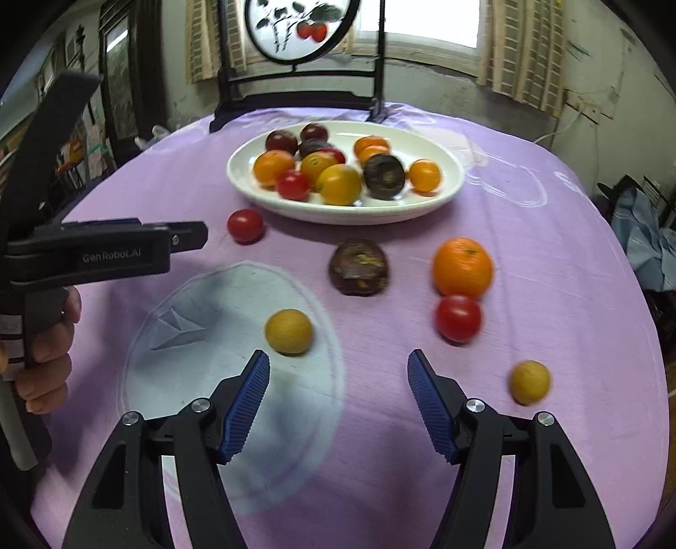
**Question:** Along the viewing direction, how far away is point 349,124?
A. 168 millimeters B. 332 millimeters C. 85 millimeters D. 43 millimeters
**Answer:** B.

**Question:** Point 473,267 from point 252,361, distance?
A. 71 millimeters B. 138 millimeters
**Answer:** B.

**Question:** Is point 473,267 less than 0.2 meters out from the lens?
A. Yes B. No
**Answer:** A.

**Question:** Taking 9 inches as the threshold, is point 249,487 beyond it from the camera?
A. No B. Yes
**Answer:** A.

